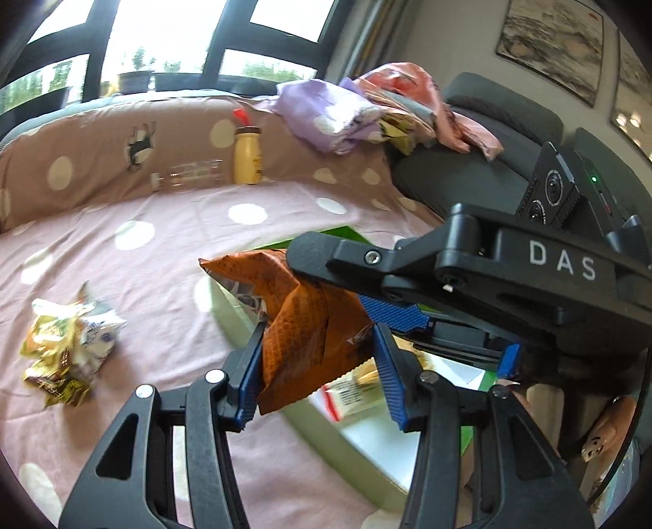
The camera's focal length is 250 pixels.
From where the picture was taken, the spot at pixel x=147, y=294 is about 0.247m away.
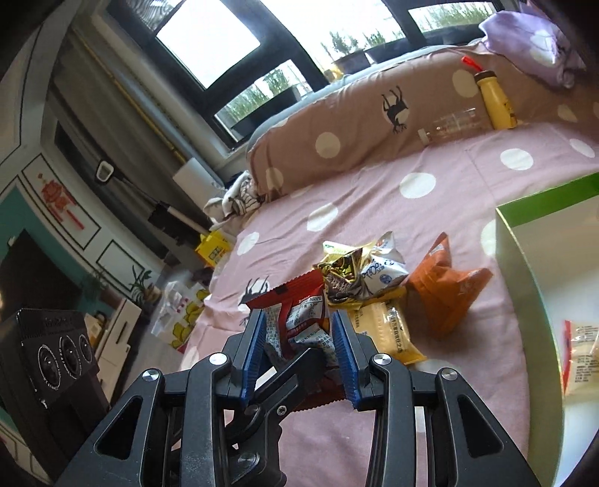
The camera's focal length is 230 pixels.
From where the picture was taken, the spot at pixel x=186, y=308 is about 0.843m away.
